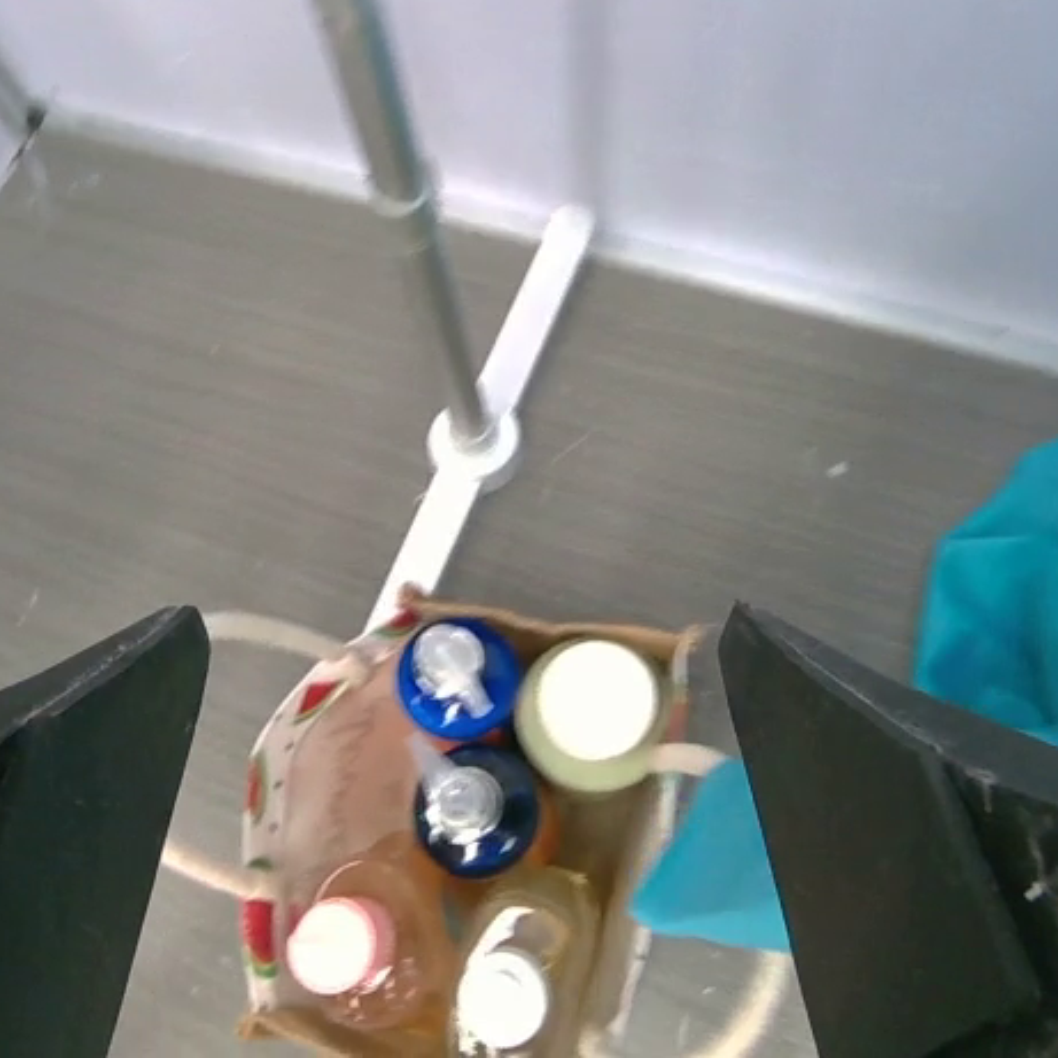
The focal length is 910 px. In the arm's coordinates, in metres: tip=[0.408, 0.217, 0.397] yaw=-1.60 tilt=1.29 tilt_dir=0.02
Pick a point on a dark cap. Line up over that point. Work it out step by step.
Dark cap: pixel (478, 806)
Spot straight below the gripper: (571, 821)
Offset right in the image ≈ -0.029 m
Offset up in the image ≈ -0.007 m
Image right, in the arm's axes = (cos(yaw), sin(yaw)) = (cos(-1.60), sin(-1.60)) = (-0.029, -1.000)
Image up, in the arm's axes = (-sin(yaw), cos(yaw)) = (1.000, -0.029)
Move = offset right · image right + offset up · image up = -0.029 · (-0.029, -1.000) + (-0.007) · (1.000, -0.029) = (-0.006, 0.029) m
Target = tip + move = (0.408, 0.217) + (-0.006, 0.029) = (0.402, 0.246) m
Distance to move = √((-0.006)² + 0.029²) = 0.030 m
Lined up already (within 0.02 m)? 0.030 ≥ 0.02, so no
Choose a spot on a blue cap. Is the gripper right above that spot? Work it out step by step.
Blue cap: pixel (457, 675)
Spot straight below the gripper: (571, 821)
Offset right in the image ≈ -0.038 m
Offset up in the image ≈ 0.047 m
Image right, in the arm's axes = (cos(yaw), sin(yaw)) = (cos(-1.60), sin(-1.60)) = (-0.029, -1.000)
Image up, in the arm's axes = (-sin(yaw), cos(yaw)) = (1.000, -0.029)
Move = offset right · image right + offset up · image up = -0.038 · (-0.029, -1.000) + 0.047 · (1.000, -0.029) = (0.048, 0.037) m
Target = tip + move = (0.408, 0.217) + (0.048, 0.037) = (0.456, 0.254) m
Distance to move = √(0.048² + 0.037²) = 0.061 m
Lined up (within 0.02 m)? 0.061 ≥ 0.02, so no
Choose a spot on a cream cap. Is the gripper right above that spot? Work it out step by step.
Cream cap: pixel (588, 712)
Spot straight below the gripper: (571, 821)
Offset right in the image ≈ 0.014 m
Offset up in the image ≈ 0.031 m
Image right, in the arm's axes = (cos(yaw), sin(yaw)) = (cos(-1.60), sin(-1.60)) = (-0.029, -1.000)
Image up, in the arm's axes = (-sin(yaw), cos(yaw)) = (1.000, -0.029)
Move = offset right · image right + offset up · image up = 0.014 · (-0.029, -1.000) + 0.031 · (1.000, -0.029) = (0.031, -0.015) m
Target = tip + move = (0.408, 0.217) + (0.031, -0.015) = (0.439, 0.202) m
Distance to move = √(0.031² + (-0.015)²) = 0.034 m
Lined up (within 0.02 m)? 0.034 ≥ 0.02, so no
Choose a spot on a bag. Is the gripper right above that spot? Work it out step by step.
Bag: pixel (310, 765)
Spot straight below the gripper: (571, 821)
Offset right in the image ≈ -0.114 m
Offset up in the image ≈ 0.018 m
Image right, in the arm's axes = (cos(yaw), sin(yaw)) = (cos(-1.60), sin(-1.60)) = (-0.029, -1.000)
Image up, in the arm's axes = (-sin(yaw), cos(yaw)) = (1.000, -0.029)
Move = offset right · image right + offset up · image up = -0.114 · (-0.029, -1.000) + 0.018 · (1.000, -0.029) = (0.021, 0.113) m
Target = tip + move = (0.408, 0.217) + (0.021, 0.113) = (0.429, 0.330) m
Distance to move = √(0.021² + 0.113²) = 0.115 m
Lined up (within 0.02 m)? 0.115 ≥ 0.02, so no
